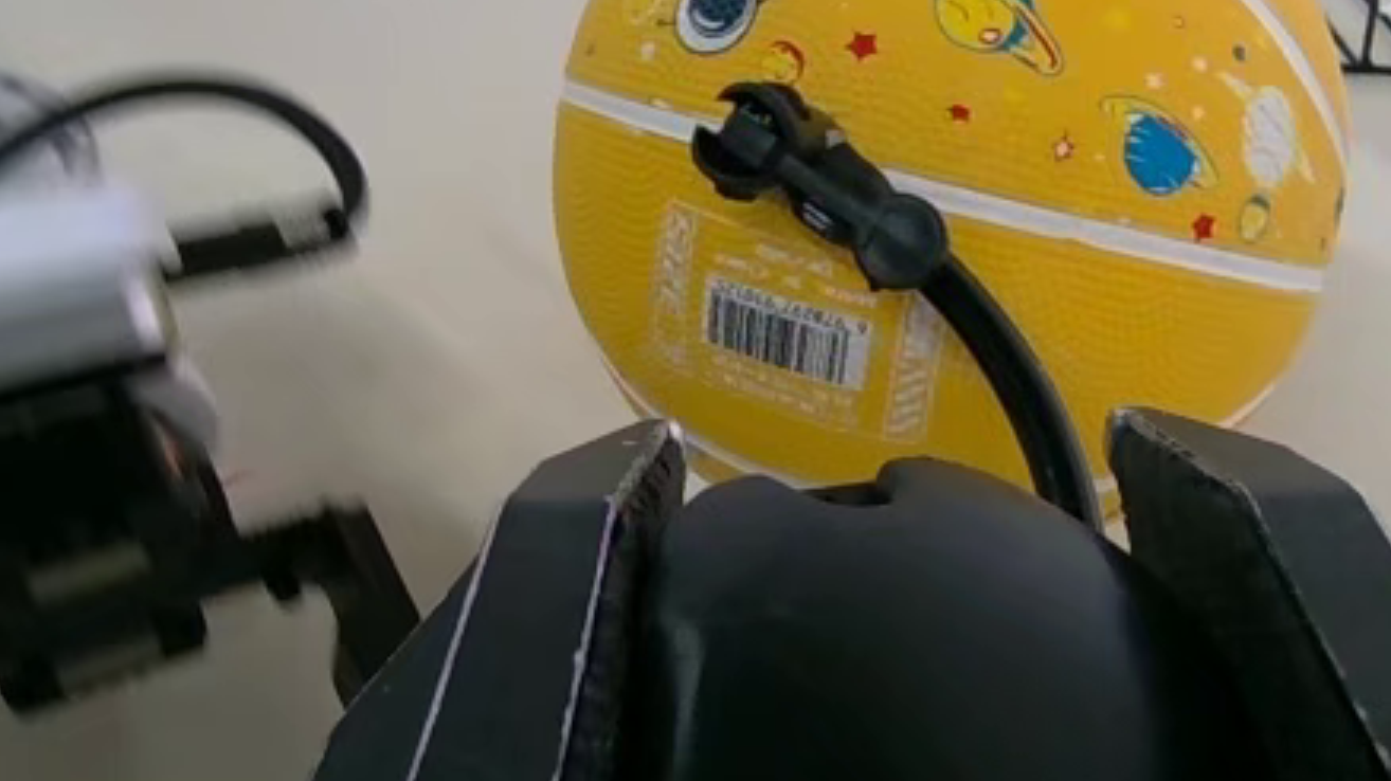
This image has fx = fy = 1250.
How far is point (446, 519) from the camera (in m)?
0.303
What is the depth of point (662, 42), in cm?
22.9
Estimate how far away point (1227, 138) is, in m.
0.216
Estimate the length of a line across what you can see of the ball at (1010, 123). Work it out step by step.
Real span: about 15.1 cm
Endpoints: (557, 123), (1344, 123)
Span in pixels = 1344 - 557 = 787 px
